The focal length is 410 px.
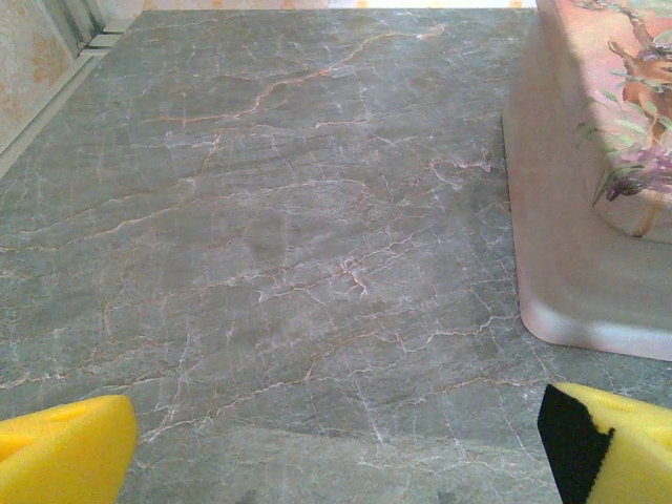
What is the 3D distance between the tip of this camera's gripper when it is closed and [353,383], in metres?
0.076

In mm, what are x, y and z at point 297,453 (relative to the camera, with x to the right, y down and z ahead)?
(-12, 74, 152)

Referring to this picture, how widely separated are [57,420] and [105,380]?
105 millimetres

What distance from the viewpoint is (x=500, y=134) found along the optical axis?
26.0cm

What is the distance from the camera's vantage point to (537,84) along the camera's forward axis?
19.5 centimetres

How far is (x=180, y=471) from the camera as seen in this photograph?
0.150 m

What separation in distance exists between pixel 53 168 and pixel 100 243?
8.2cm

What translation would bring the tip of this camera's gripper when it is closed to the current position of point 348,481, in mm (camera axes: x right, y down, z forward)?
(5, 46, 52)

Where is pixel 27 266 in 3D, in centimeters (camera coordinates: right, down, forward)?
(-15.8, 0.7, 21.2)

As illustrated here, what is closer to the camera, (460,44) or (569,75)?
(569,75)

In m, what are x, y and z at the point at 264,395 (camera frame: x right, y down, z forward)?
(-0.027, 0.057, 0.166)

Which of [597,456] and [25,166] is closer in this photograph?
[597,456]

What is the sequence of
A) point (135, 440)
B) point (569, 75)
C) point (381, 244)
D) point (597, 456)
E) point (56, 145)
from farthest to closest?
point (56, 145) → point (381, 244) → point (569, 75) → point (135, 440) → point (597, 456)

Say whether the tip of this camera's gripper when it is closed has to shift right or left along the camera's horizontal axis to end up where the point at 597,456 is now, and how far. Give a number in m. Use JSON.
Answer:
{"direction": "right", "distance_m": 0.048}

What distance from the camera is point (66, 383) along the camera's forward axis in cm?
17.3

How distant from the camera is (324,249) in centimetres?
21.0

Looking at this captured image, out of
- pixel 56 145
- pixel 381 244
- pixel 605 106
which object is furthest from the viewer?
pixel 56 145

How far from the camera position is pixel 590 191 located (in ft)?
0.412

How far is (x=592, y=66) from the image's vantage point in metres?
0.145

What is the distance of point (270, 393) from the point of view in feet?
0.546

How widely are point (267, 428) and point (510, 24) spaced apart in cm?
37.1

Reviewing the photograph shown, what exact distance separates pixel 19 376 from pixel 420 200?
0.208m

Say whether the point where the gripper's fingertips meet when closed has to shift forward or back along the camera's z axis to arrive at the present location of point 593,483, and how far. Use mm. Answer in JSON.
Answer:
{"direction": "back", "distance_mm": 17}

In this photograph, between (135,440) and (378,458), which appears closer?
(135,440)

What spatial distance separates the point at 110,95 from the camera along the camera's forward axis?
31.0cm

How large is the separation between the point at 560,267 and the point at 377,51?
250mm

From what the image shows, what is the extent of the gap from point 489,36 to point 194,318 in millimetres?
323
